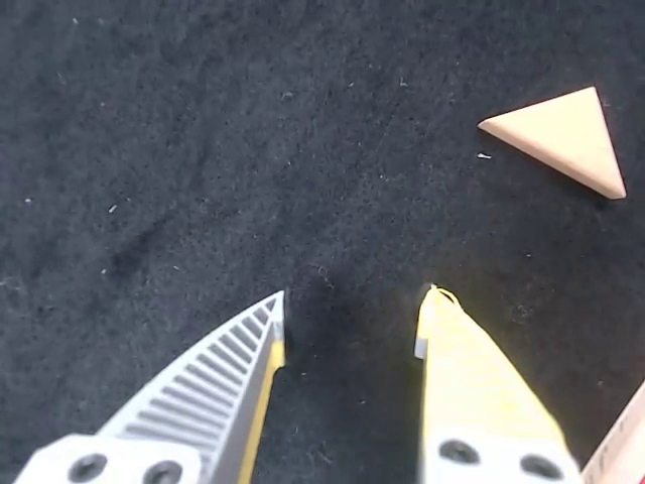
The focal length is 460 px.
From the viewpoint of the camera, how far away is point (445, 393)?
91 mm

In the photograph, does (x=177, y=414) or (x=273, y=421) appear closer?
(x=177, y=414)

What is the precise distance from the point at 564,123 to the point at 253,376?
0.115m

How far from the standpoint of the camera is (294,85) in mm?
141

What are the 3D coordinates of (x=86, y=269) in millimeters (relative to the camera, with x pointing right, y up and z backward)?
(-68, -10, -139)

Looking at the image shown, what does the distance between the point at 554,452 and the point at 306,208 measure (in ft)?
0.293

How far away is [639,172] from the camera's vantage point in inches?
5.69

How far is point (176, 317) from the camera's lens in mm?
140

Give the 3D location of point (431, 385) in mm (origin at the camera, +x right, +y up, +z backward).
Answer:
(25, -31, -94)

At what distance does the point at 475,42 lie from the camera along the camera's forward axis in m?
0.143

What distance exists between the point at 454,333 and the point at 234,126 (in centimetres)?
8.7

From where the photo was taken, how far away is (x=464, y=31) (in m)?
0.143

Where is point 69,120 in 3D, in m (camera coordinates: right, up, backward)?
(-0.073, 0.035, -0.139)

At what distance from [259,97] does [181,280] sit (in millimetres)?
61

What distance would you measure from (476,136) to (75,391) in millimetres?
145

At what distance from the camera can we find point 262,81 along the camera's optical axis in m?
0.141

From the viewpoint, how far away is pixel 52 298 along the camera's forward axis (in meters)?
0.139

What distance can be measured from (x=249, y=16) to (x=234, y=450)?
0.120 metres

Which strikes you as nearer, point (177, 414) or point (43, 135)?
point (177, 414)

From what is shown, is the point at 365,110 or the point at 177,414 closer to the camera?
the point at 177,414

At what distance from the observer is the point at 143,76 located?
0.140 meters
